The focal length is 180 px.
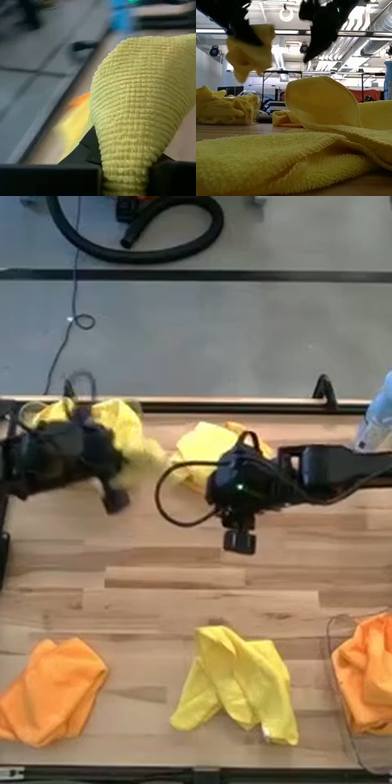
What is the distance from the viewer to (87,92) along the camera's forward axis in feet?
1.57

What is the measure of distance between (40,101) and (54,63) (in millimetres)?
653

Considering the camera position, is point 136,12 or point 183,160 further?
point 136,12

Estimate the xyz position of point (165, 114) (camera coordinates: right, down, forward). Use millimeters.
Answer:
(26, 7, 70)

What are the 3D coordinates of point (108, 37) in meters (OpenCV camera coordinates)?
(0.038, -0.221, 0.646)

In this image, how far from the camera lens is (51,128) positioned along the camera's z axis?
0.42m

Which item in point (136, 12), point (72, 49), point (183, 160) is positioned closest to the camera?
point (183, 160)

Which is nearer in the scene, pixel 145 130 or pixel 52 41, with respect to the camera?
pixel 145 130

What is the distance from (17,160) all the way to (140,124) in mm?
376

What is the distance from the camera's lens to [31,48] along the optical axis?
2742mm

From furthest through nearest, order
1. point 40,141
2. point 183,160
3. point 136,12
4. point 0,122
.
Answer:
point 0,122 > point 136,12 > point 40,141 > point 183,160

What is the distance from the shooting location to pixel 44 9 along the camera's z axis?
12.408ft

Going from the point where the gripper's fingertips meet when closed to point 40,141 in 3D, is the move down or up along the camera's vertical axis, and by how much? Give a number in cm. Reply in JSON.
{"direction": "down", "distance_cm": 8.1}

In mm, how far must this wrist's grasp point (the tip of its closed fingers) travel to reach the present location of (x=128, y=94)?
43

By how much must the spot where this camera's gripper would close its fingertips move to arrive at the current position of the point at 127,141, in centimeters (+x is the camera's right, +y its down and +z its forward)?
(0.4, -0.4, -4.5)

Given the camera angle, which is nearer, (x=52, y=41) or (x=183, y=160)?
(x=183, y=160)

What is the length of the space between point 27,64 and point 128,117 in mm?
2637

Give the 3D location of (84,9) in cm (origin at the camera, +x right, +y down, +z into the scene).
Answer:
(-26.0, -163.7, 327.8)

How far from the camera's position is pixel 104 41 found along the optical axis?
633mm

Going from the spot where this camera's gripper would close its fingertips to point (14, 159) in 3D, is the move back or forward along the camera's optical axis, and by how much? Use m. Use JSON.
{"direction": "forward", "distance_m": 0.264}

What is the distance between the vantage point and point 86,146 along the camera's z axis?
71 mm

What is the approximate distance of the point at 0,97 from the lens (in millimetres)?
2096

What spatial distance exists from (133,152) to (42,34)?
3.29m

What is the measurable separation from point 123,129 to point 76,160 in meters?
0.02

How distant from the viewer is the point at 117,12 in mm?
491

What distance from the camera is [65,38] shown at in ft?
8.83

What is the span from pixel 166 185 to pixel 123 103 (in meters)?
0.04
